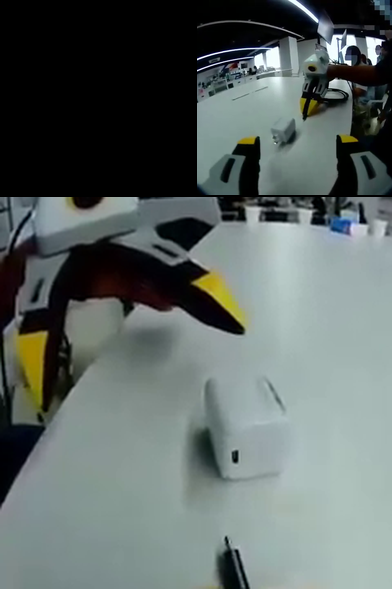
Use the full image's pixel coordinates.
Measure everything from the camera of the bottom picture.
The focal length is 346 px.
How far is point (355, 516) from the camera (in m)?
0.157
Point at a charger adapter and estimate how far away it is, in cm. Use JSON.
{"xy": [245, 424], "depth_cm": 15.3}
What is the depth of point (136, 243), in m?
0.219
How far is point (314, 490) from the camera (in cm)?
17.0
